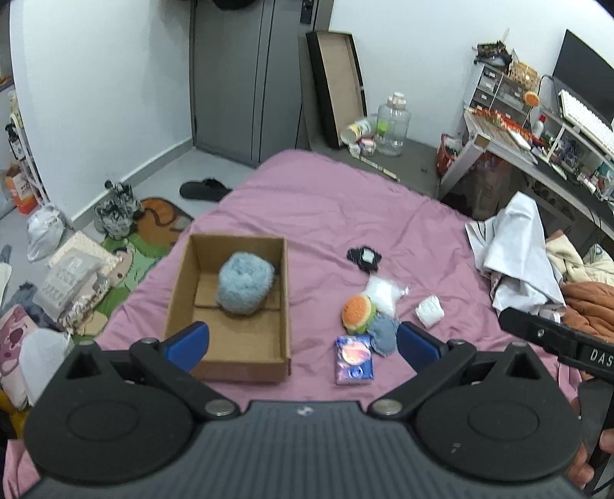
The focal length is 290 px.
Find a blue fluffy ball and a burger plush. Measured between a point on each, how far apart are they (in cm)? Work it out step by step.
Blue fluffy ball: pixel (246, 284), depth ≈ 40.1 cm
Burger plush: pixel (358, 313), depth ≈ 43.2 cm
Offset in the image plane ≈ 17.3 cm
Depth offset = 43.2 - 40.1 = 3.1 cm
Total distance = √(offset in the image plane² + depth offset²) = √(17.3² + 3.1²) = 17.6 cm
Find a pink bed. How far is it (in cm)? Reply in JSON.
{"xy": [326, 215], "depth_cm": 62.1}
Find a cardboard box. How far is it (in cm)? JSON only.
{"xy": [246, 342], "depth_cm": 41.2}
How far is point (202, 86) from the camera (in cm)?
134.2
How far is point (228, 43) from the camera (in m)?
1.103
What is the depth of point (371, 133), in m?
0.958
